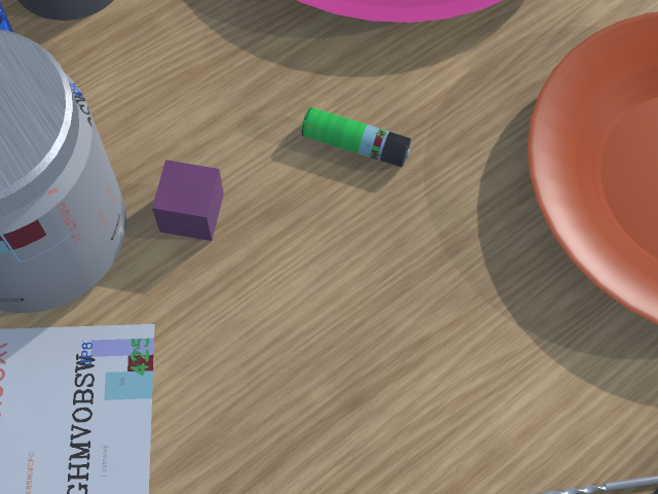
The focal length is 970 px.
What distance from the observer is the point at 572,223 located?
0.429m

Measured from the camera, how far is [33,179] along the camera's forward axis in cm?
34.0

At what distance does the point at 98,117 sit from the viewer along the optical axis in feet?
1.529

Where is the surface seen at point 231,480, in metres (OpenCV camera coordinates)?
(-0.040, 0.095, 0.396)

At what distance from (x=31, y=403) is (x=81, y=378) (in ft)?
0.075

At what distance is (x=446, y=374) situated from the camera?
1.366 feet

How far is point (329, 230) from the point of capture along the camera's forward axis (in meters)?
0.444

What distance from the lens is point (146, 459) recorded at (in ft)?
1.309

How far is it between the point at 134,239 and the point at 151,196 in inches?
0.90

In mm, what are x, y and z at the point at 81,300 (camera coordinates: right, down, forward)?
(-109, 23, 428)

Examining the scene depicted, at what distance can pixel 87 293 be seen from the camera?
1.407ft

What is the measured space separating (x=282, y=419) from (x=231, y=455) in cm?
2.5

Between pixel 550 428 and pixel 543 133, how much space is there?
0.133 m

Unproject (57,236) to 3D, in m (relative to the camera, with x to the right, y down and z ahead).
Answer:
(-0.104, -0.004, 0.372)

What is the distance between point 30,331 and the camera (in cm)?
42.1

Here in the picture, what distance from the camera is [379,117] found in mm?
469
